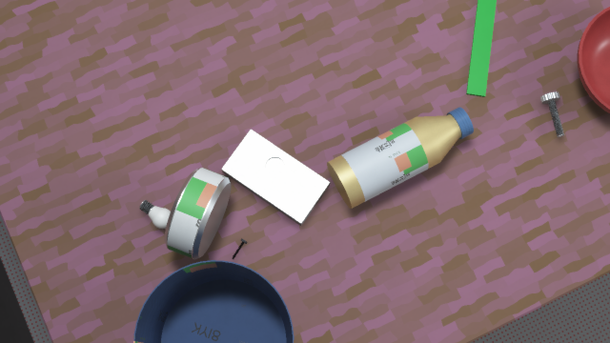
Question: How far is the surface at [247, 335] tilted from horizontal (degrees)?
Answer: 0°

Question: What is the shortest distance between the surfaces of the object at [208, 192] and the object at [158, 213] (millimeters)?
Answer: 10 millimetres

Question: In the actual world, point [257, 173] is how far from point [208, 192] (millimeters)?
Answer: 85 millimetres

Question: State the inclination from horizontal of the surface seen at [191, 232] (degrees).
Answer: 34°

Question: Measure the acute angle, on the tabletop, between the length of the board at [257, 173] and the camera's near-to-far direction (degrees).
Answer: 56°

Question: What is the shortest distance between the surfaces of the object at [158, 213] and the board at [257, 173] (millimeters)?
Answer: 66 millimetres

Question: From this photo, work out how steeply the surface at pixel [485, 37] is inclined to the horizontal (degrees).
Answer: 0°

